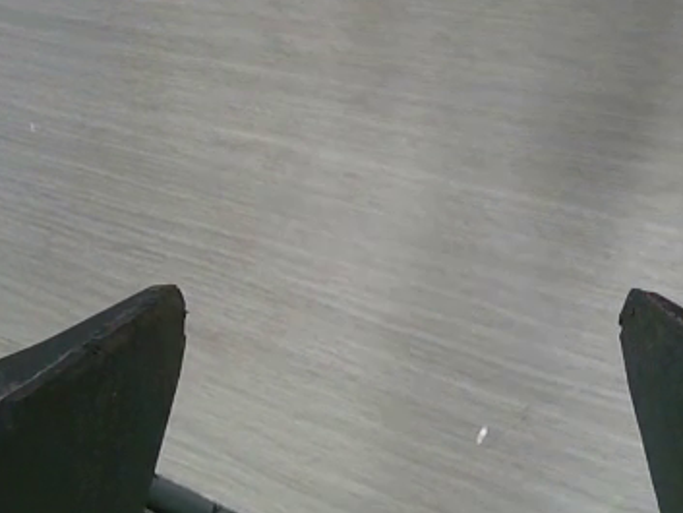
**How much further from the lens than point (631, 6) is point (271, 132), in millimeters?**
89 millimetres

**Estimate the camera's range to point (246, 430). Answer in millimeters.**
389 millimetres

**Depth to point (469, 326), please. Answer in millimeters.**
311 millimetres

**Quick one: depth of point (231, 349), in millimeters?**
382 millimetres

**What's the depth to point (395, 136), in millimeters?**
307 millimetres

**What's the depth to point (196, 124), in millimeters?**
359 millimetres

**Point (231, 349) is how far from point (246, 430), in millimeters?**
43 millimetres

